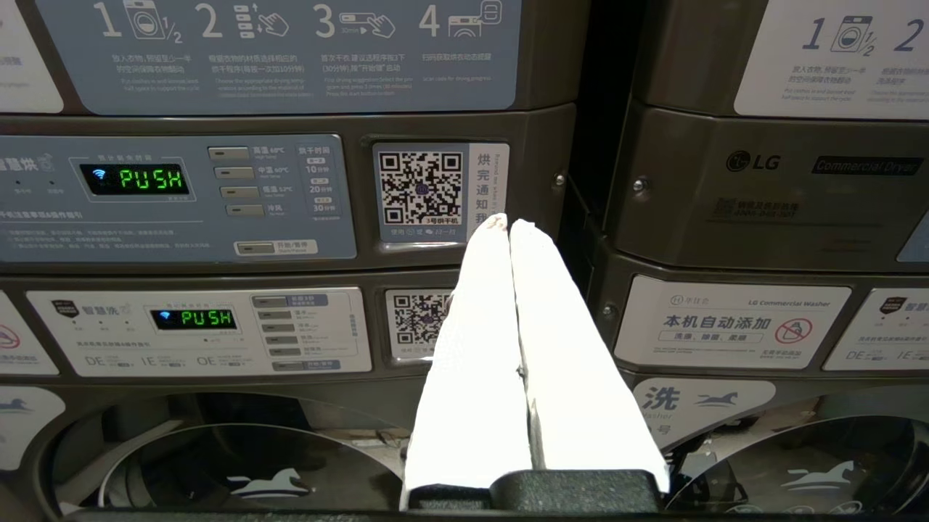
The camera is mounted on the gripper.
the QR code label at (421, 175) width (cm) = 6.1
